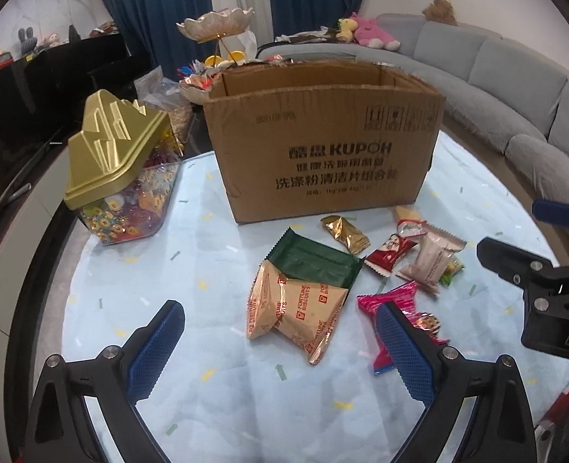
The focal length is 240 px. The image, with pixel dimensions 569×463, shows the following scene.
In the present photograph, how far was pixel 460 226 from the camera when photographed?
0.250m

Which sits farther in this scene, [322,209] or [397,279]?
[322,209]

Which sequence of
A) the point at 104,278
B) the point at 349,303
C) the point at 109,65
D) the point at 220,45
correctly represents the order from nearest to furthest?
1. the point at 349,303
2. the point at 104,278
3. the point at 109,65
4. the point at 220,45

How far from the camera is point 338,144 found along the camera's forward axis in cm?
20.7

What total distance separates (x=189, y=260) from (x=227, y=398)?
15.3cm

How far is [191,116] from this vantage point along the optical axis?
1.809ft

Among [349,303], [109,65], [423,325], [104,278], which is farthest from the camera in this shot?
[109,65]

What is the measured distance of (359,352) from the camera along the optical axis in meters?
0.174

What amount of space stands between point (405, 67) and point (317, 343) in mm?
1539

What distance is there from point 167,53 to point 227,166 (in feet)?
8.325

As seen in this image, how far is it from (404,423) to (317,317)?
0.122 m

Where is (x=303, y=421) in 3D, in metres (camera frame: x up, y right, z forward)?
(-0.145, 0.016, 0.140)

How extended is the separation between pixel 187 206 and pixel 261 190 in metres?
0.132

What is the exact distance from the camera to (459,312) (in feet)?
0.589

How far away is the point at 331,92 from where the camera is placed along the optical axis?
0.167 m

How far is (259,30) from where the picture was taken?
1.819 meters

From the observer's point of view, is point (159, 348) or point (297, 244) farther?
point (297, 244)

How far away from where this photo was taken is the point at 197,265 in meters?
0.246

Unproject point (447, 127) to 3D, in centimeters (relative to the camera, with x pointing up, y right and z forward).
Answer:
(51.5, 80.9, 90.2)

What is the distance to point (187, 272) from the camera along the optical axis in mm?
240

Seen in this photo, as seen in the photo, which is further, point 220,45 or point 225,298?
point 220,45

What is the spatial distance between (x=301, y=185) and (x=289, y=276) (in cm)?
9.3

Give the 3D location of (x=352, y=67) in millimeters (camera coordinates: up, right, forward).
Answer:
(228, 96, 266)
